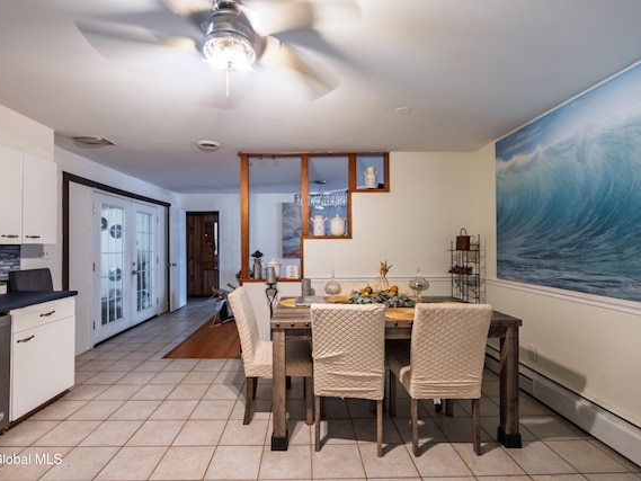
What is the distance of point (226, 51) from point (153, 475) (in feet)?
7.62

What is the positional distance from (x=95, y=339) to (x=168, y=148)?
264 centimetres

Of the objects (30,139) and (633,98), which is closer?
(633,98)

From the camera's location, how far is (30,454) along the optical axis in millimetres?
2005

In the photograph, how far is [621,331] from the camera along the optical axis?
85.4 inches

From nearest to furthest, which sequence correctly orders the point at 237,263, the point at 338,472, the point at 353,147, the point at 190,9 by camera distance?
the point at 190,9
the point at 338,472
the point at 353,147
the point at 237,263

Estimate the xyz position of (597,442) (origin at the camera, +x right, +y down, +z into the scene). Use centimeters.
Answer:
(182, 133, 225)

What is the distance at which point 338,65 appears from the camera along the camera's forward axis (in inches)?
78.0

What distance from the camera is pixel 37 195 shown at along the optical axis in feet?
8.81

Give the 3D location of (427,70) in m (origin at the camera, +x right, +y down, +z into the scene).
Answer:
(0.66, -1.05, 2.07)

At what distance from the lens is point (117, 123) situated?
9.19 ft

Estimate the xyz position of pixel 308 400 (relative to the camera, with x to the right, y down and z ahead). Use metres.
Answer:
(-0.09, 1.16, 2.40)

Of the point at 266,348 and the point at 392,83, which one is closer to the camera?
the point at 392,83

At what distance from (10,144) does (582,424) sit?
4.81 metres

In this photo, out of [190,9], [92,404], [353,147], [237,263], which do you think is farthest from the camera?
[237,263]

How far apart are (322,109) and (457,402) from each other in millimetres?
2661

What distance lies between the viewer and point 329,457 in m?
2.04

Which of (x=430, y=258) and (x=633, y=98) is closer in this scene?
(x=633, y=98)

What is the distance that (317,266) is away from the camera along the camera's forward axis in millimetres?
3916

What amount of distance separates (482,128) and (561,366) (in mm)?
2122

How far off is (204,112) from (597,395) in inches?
139

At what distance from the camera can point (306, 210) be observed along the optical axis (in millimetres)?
3920

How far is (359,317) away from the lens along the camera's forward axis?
1966mm
